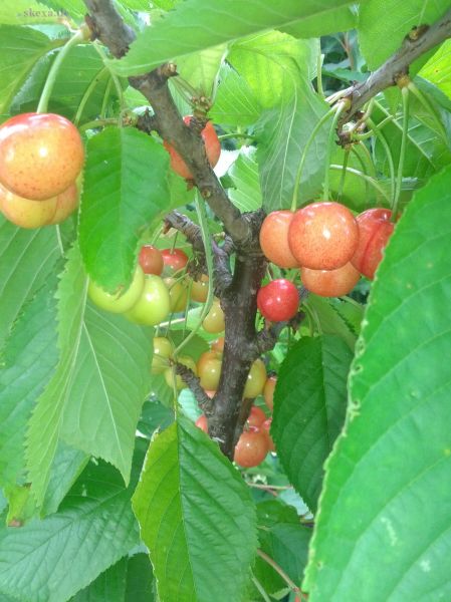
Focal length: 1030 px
Distance of the green leaf seen at [90, 383] from the lens?
approximately 0.354m
What's the 3D distance the red cherry seen at [372, 240] to the green unripe cherry seen at [119, 296]?
approximately 0.082m
In this photo, does the cluster of cherries seen at [320, 252] lie less than 0.74m from the point the shot was taken from?
yes
what is distance between the green leaf seen at [90, 383] and the cluster of cherries seen at [320, 252]
approximately 0.099m
Distance of the red cherry seen at [372, 240] from camera < 0.1m?
no
Range to the cherry stem seen at [210, 269]?
approximately 0.347m
